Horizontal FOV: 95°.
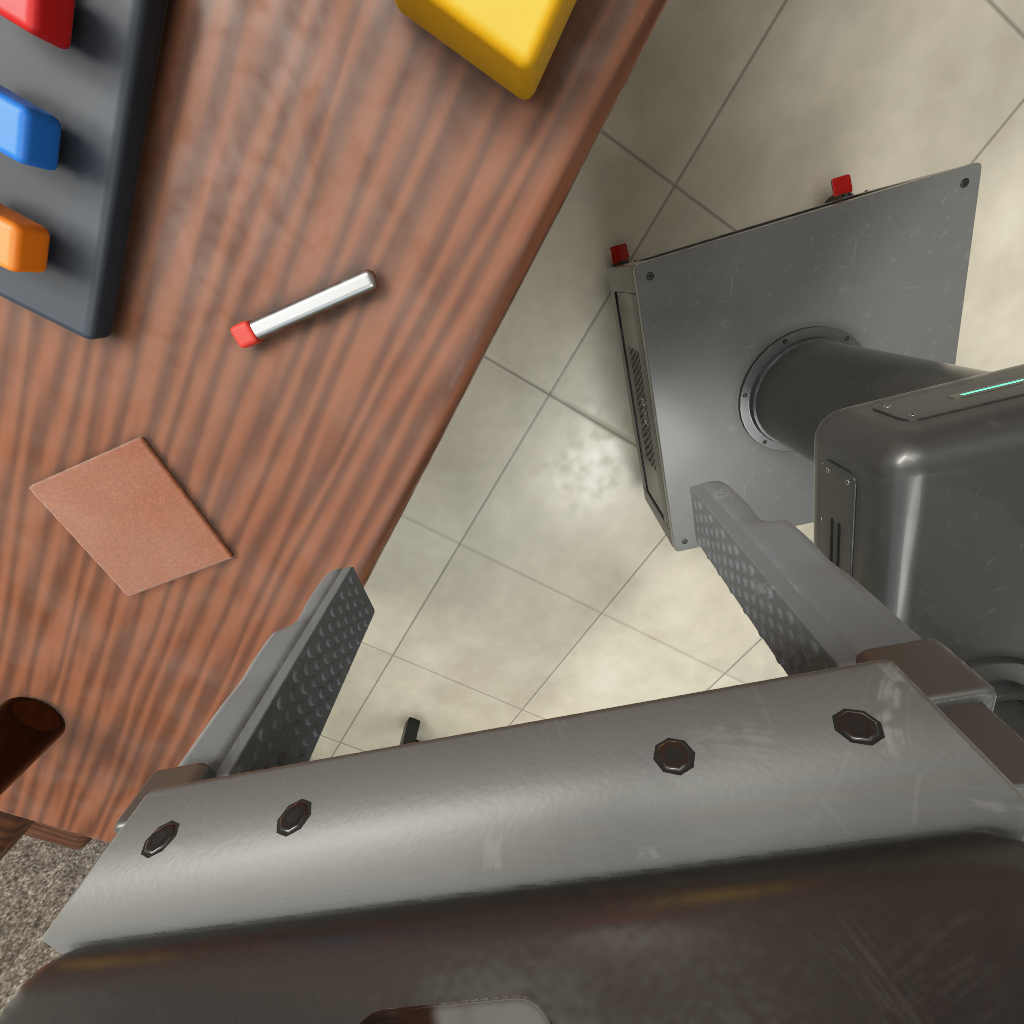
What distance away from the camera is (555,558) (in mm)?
1248

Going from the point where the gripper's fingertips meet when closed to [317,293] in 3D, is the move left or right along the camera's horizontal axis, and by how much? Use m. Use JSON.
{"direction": "left", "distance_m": 0.123}

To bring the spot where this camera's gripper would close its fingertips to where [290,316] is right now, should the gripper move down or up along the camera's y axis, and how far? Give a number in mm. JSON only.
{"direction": "up", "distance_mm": 136}

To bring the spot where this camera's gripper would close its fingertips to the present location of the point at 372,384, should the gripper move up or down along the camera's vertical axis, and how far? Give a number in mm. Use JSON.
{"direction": "up", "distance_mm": 101}

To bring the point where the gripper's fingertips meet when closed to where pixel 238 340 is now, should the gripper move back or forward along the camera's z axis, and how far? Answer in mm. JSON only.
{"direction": "forward", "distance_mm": 144}

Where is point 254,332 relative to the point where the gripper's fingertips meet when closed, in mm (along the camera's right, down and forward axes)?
(-167, -128, 144)

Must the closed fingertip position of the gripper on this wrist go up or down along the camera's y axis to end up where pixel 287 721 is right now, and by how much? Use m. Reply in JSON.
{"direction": "down", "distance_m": 0.035}

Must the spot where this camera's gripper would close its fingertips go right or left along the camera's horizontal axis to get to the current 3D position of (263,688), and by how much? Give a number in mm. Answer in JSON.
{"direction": "left", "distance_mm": 61}

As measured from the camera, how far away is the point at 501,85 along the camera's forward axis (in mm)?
251

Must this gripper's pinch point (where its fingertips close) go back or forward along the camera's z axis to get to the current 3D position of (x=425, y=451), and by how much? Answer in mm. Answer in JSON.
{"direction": "forward", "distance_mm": 193}

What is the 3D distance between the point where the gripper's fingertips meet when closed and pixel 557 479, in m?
1.004

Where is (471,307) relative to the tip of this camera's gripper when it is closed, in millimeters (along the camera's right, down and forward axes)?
(-29, -145, 146)

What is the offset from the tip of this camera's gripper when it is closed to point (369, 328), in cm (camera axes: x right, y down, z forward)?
(-9.6, -13.4, 15.3)

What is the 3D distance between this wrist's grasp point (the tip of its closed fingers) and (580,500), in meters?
1.032

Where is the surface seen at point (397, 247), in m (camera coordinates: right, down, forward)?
(-0.070, -0.162, 0.286)

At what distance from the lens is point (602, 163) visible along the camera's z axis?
34.16 inches

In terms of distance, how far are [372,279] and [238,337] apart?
0.095m

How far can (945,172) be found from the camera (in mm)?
622
